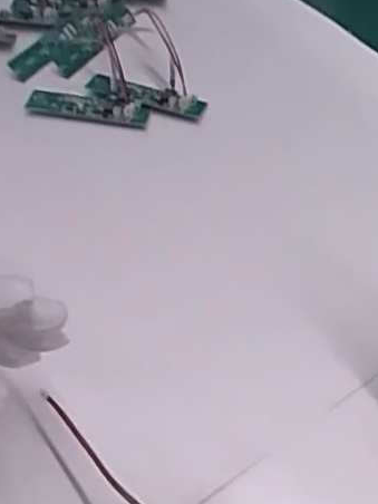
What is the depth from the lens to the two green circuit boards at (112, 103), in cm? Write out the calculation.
Edges: (32, 91), (203, 114)
Physical size parallel to the image plane: about 11.6 cm
Size in pixels = sqrt((203 - 32)^2 + (114 - 91)^2) = 173 px
Focal length: about 690 px
Distance = focal length * physical size / size in pixels = 690 * 11.6 / 173 = 46.3 cm
